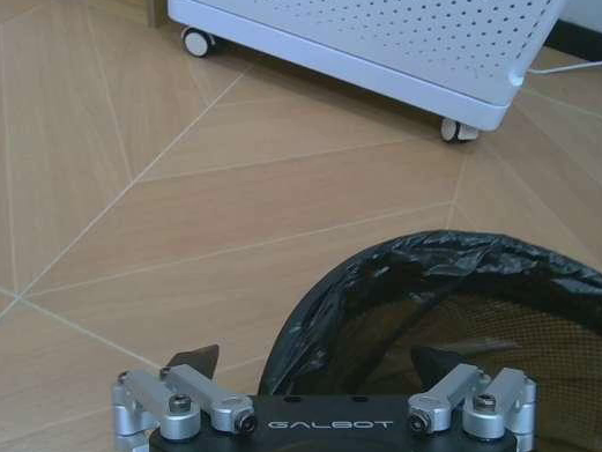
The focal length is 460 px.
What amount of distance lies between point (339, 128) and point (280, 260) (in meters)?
0.276

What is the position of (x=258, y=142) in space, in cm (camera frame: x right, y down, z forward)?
(-6.2, -12.0, 66.6)

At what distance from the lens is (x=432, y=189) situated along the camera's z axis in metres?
0.662

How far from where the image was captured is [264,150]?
0.657 metres

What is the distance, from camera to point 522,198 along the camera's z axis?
685mm

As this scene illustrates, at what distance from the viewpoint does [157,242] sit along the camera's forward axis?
52.4 cm

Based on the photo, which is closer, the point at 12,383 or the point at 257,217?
the point at 12,383

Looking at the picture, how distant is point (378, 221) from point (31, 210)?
16.63 inches

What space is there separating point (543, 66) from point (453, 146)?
40.5 cm

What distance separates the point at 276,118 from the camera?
709 mm

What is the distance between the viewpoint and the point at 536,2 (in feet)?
1.821

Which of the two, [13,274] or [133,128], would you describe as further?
[133,128]

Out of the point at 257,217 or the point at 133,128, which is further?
the point at 133,128

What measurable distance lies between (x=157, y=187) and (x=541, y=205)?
1.802 feet

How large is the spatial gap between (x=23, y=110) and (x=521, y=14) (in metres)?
0.659

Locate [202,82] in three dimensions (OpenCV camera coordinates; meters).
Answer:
(-0.157, -0.228, 0.735)

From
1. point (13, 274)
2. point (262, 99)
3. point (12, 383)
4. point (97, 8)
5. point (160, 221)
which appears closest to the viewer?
point (12, 383)

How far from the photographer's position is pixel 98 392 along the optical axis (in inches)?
15.89

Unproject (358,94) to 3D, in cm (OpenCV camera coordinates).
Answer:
(9.8, -22.4, 78.9)

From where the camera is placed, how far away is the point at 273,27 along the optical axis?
2.296ft

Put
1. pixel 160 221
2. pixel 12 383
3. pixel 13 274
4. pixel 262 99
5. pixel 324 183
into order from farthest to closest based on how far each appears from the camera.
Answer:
pixel 262 99 > pixel 324 183 > pixel 160 221 > pixel 13 274 > pixel 12 383

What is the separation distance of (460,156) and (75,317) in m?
0.587

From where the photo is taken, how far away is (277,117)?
28.00 inches
